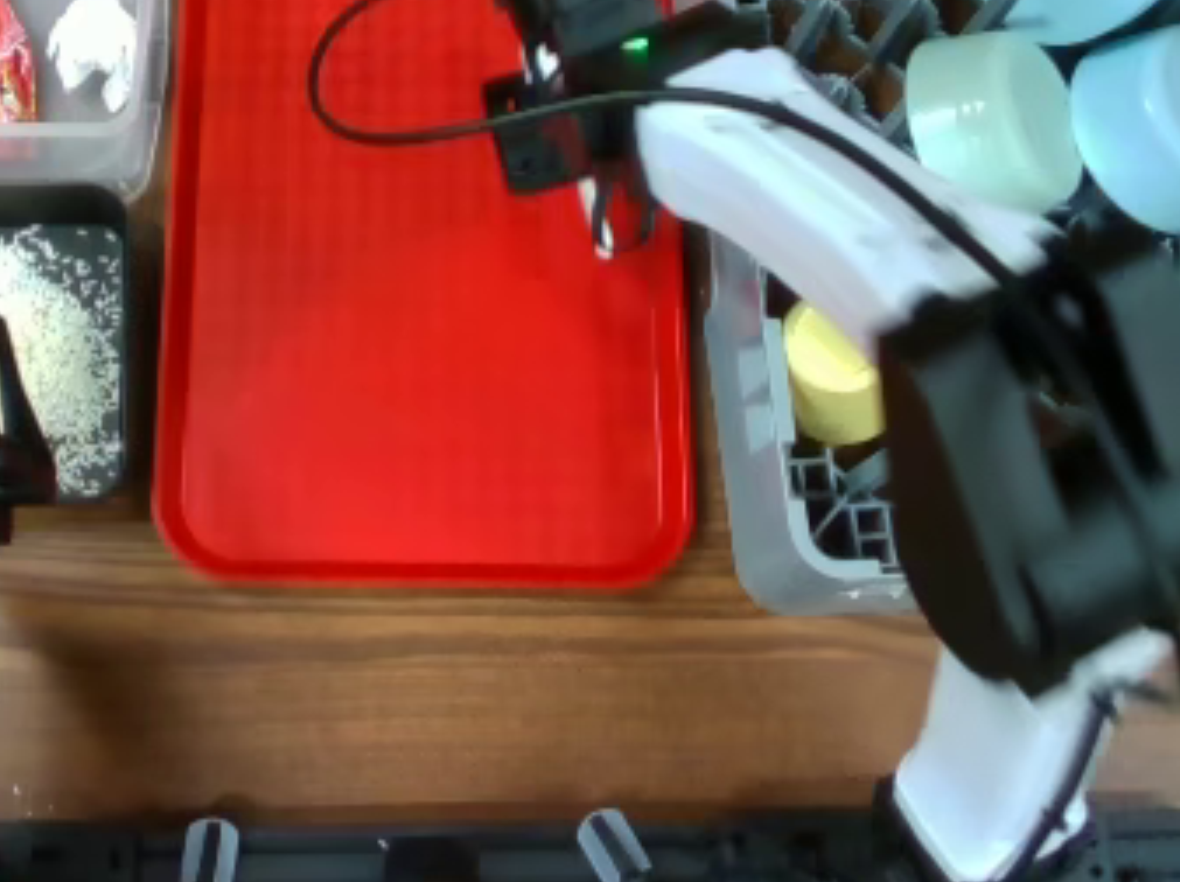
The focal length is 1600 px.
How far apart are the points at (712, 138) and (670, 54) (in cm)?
5.7
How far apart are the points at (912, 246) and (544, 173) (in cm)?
32.7
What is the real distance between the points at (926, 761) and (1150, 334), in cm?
25.2
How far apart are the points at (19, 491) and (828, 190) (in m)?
0.379
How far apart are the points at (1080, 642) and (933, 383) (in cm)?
9.7
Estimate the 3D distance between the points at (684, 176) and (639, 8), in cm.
10.9
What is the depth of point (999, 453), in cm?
47.1
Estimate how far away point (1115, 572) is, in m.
0.486
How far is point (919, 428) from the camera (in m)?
0.482
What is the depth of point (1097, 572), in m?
0.486
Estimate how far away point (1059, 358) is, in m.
0.511
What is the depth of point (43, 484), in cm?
71.8
